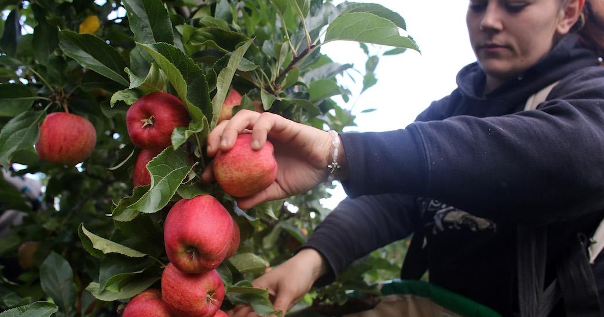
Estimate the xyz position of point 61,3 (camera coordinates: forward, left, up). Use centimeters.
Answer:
(108, 55, 36)

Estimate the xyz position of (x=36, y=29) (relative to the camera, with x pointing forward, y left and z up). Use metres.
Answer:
(0.95, 0.54, 0.26)

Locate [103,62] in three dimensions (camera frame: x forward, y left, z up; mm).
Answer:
(775, 325, 157)

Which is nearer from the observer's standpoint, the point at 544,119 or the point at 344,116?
the point at 544,119

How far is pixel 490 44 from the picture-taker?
124 cm

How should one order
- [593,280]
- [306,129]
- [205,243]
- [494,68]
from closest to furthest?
1. [205,243]
2. [306,129]
3. [593,280]
4. [494,68]

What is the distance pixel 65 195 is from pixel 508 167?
132 centimetres

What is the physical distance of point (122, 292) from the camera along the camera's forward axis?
27.5 inches

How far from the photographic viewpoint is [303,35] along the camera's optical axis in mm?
868

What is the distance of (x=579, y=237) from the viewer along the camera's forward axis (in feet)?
3.59

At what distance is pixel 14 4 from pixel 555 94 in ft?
4.14

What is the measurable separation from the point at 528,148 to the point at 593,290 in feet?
1.50

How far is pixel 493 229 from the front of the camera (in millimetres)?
1211

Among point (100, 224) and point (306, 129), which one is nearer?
point (306, 129)

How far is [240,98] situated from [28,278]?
3.29 feet

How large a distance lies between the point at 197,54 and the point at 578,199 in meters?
0.75

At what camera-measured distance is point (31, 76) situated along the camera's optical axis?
112 cm

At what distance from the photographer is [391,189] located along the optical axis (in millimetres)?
848

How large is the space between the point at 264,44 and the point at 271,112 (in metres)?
0.13

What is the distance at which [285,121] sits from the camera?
0.74 meters

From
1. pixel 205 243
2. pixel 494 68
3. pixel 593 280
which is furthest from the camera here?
pixel 494 68

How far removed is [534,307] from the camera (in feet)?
3.46

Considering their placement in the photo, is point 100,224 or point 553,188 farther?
point 100,224
